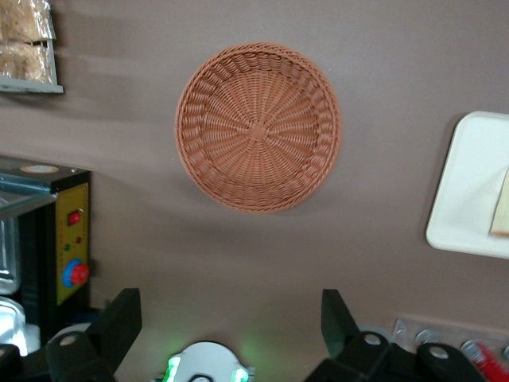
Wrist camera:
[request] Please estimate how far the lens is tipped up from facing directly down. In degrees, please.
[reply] 15 deg
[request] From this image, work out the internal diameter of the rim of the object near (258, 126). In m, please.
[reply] 0.27 metres
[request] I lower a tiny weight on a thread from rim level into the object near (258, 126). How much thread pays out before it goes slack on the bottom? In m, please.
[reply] 0.05 metres
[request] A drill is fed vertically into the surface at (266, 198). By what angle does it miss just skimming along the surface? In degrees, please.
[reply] 38 deg
